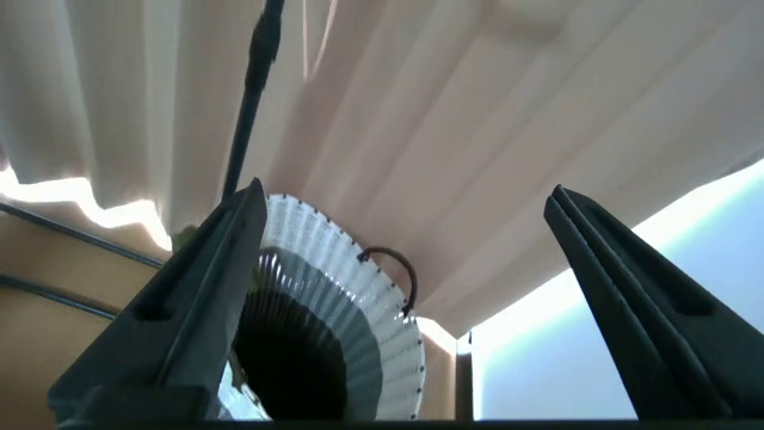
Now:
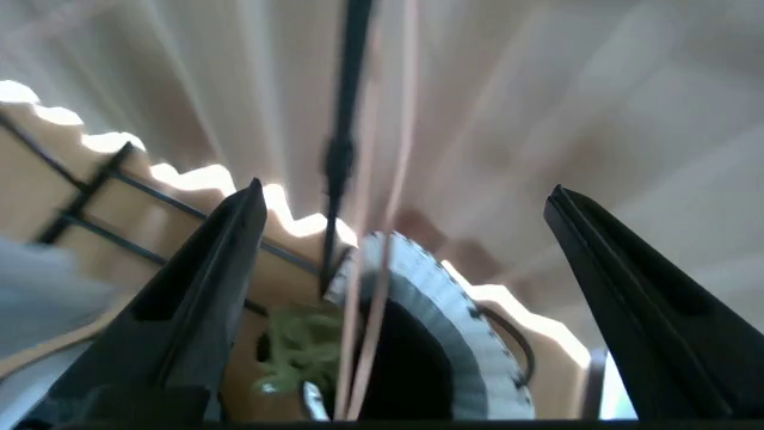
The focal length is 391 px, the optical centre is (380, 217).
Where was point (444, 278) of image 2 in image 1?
[332, 234]
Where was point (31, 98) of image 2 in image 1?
out of view
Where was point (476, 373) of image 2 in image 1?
[368, 331]
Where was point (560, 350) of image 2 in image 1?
[432, 343]
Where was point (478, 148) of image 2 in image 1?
[354, 121]
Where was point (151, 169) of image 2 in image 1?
out of view
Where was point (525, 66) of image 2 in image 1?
[388, 35]
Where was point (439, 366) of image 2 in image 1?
[330, 354]
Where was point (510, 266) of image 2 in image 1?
hidden
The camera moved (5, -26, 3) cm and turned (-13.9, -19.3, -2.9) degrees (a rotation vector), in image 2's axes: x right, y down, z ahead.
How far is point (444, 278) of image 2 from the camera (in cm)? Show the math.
In image 1: (332, 234)
Lens distortion: small
Without the rotation = (332, 234) rotated by (13.9, 19.3, 2.9) degrees = (468, 138)
Disparity in y = 138 − 278 = -140 px
Pixels from centre = 138 − 217 = -79 px
Depth = (focal length × move down − pixels from centre × move ahead) ÷ disparity = (391 × (-26) − (-79) × 3) ÷ (-140) = (-10166 − (-237)) ÷ (-140) = -9929 ÷ (-140) = 70.9 cm
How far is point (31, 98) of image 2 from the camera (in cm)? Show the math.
In image 1: out of view, so can't triangulate
Depth by eye ≈ 101.0 cm
